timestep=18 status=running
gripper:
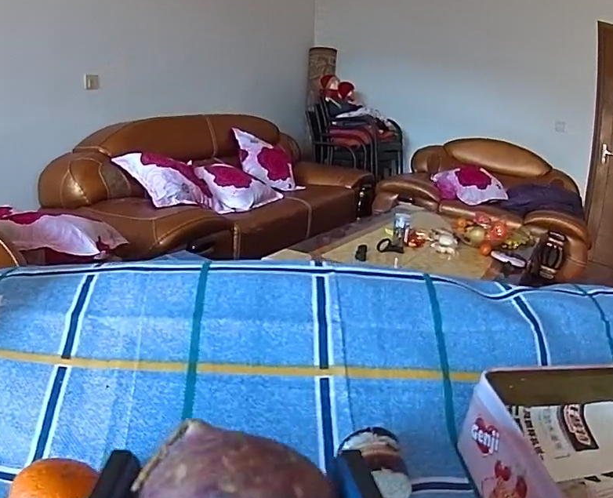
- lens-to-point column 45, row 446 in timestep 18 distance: 21.3 centimetres
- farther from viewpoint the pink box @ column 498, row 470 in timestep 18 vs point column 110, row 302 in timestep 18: Point column 110, row 302 in timestep 18
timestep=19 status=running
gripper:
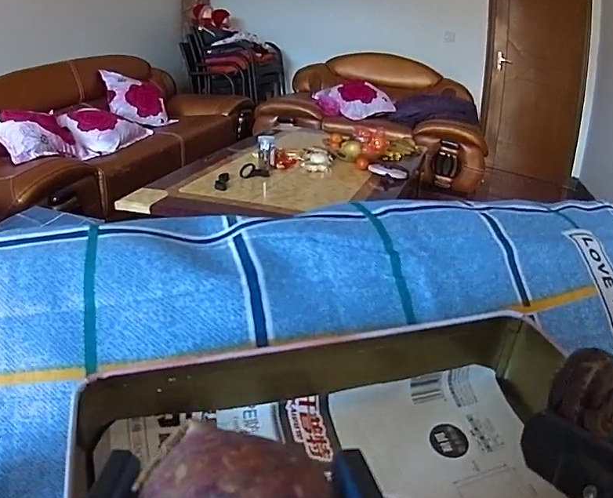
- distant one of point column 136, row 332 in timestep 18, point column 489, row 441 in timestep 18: Point column 136, row 332 in timestep 18
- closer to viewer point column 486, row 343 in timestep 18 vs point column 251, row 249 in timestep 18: Point column 486, row 343 in timestep 18
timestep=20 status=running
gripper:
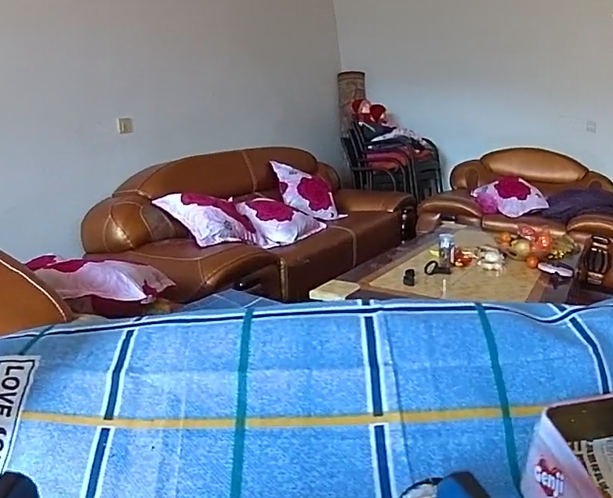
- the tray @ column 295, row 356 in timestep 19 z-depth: 18.7 centimetres
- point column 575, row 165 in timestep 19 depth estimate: 378.4 centimetres
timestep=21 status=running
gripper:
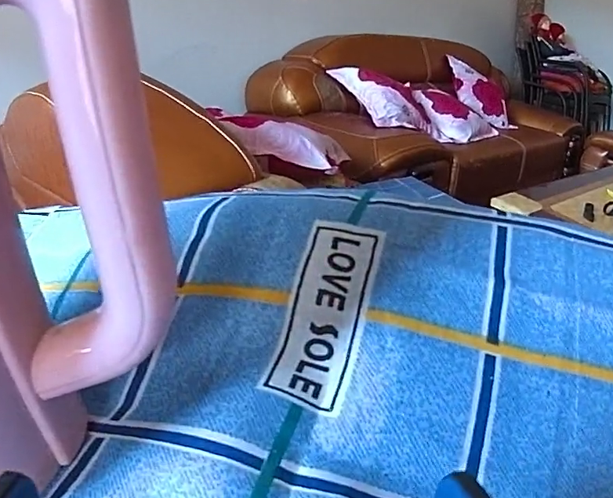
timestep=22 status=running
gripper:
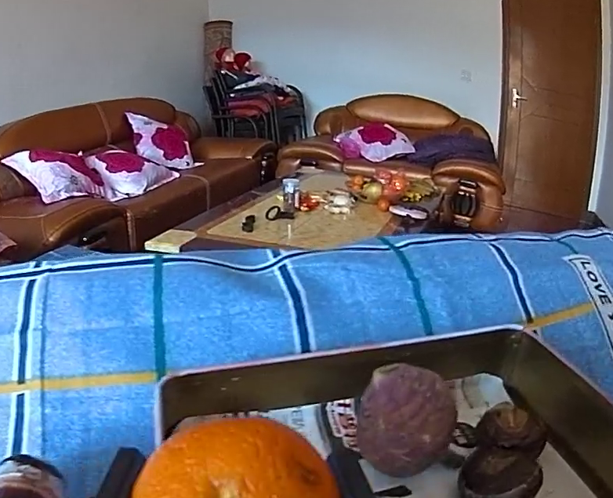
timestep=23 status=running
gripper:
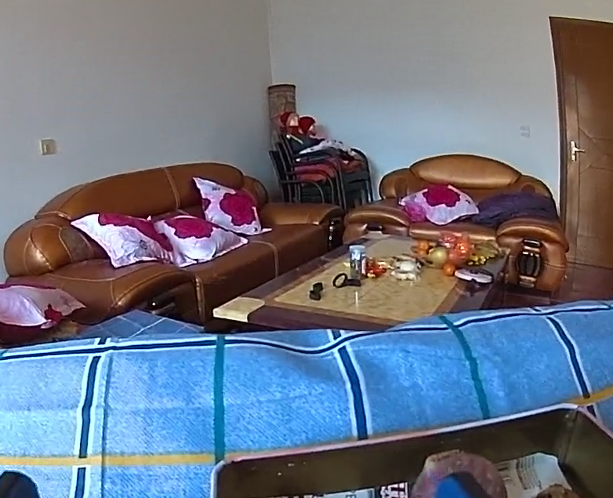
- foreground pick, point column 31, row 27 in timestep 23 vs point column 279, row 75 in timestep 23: Point column 31, row 27 in timestep 23
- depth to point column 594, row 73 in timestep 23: 338.0 centimetres
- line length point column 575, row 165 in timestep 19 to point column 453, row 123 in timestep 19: 162.6 centimetres
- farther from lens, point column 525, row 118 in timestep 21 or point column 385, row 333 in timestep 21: Point column 525, row 118 in timestep 21
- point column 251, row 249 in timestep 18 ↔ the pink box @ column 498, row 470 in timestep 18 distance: 210.1 centimetres
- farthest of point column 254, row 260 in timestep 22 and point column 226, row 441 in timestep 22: Point column 254, row 260 in timestep 22
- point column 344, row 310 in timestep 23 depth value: 144.2 centimetres
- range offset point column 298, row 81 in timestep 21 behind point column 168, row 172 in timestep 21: 134.8 centimetres
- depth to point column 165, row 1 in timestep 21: 192.4 centimetres
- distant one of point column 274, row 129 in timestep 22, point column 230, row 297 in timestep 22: Point column 274, row 129 in timestep 22
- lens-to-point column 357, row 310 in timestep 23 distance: 143.9 centimetres
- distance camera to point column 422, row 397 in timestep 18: 27.7 centimetres
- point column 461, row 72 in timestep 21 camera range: 273.4 centimetres
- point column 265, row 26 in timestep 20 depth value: 353.8 centimetres
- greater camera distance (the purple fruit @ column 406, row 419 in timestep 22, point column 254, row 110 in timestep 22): Point column 254, row 110 in timestep 22
